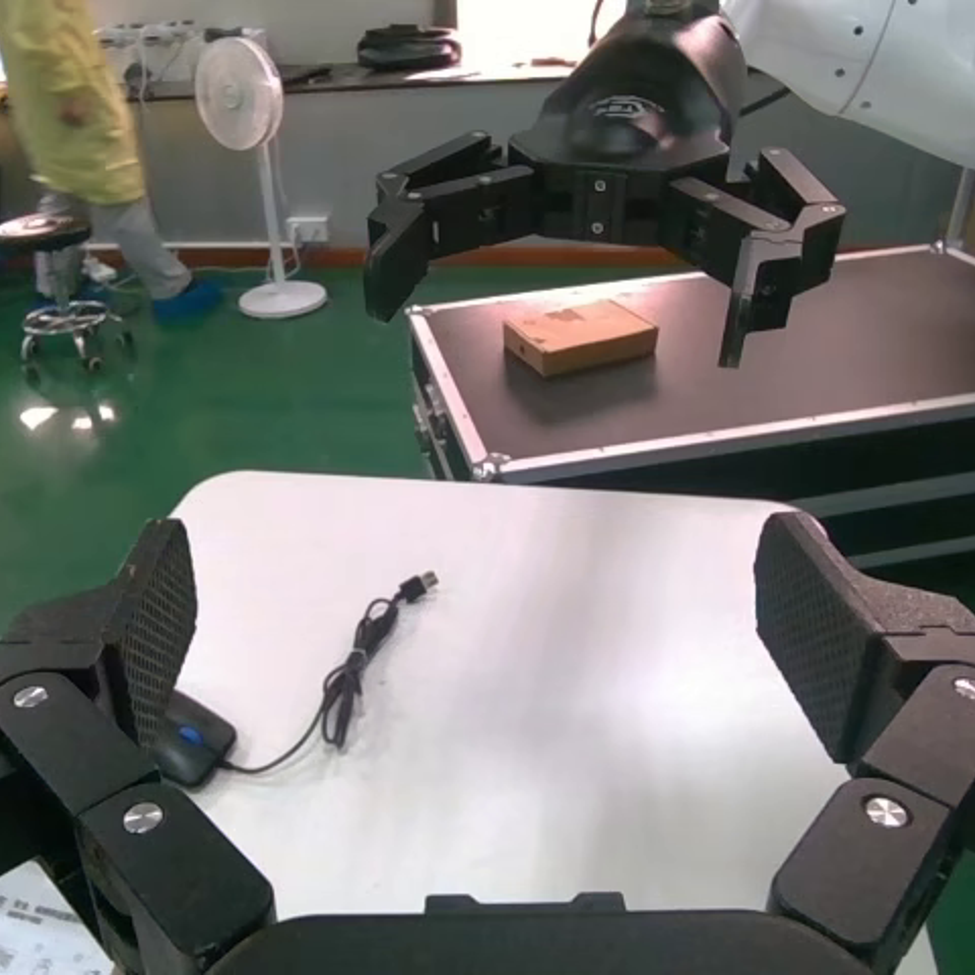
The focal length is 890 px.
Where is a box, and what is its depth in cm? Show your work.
Position in the image: (567, 340)
Edges: (510, 353), (647, 322)
Size in the image = √((647 - 510)² + (353 - 322)²) = 140 px
Physical size ≈ 26.3 cm
Depth = focal length × physical size / size in the image = 890 × 26.3 / 140 = 167.2 cm
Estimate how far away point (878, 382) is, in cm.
151.6
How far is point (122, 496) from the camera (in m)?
2.35
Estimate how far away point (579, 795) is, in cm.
52.8
